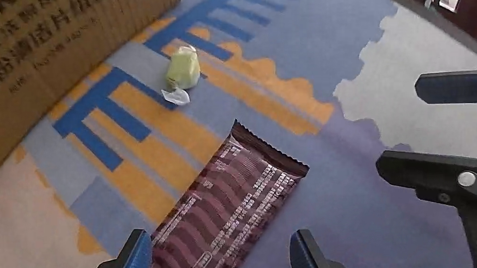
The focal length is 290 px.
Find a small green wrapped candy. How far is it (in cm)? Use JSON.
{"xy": [183, 70], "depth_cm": 16.6}
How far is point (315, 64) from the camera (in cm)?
17.6
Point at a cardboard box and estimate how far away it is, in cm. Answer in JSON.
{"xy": [3, 16], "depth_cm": 10.4}
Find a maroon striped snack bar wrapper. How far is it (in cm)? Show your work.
Position in the image: (229, 223)
Edge pixels: (178, 201), (249, 251)
Apparent size = √((249 - 178)² + (251 - 201)²) = 87 px
True size ≈ 4.1 cm
Depth = focal length · true size / apparent size = 290 · 4.1 / 87 = 13.7 cm
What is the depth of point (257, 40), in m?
0.188
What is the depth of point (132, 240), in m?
0.104
